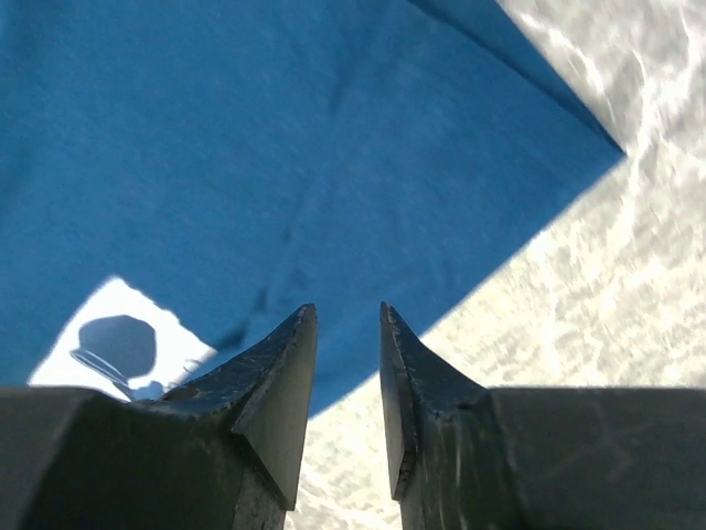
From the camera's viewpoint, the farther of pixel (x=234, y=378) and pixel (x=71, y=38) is pixel (x=71, y=38).
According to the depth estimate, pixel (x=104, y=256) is 28.1 cm from the camera.
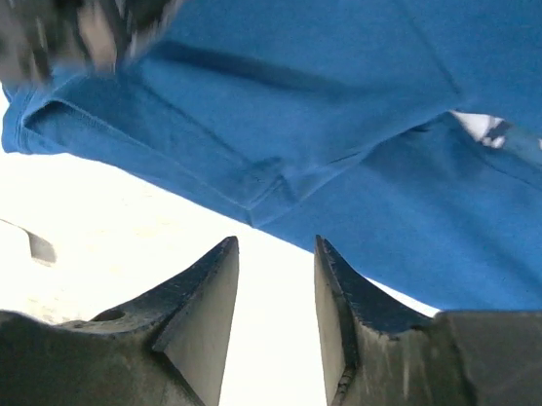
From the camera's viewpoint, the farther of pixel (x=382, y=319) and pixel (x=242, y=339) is pixel (x=242, y=339).
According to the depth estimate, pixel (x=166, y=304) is 8.4 cm from the camera.
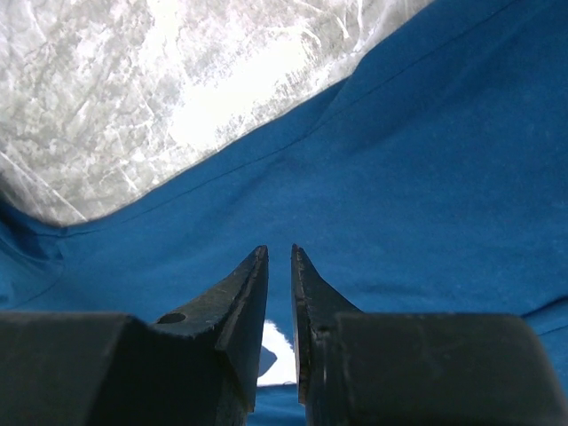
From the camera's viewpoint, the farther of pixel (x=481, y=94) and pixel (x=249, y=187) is pixel (x=249, y=187).
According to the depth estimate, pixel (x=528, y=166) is 17.0 cm from the camera.
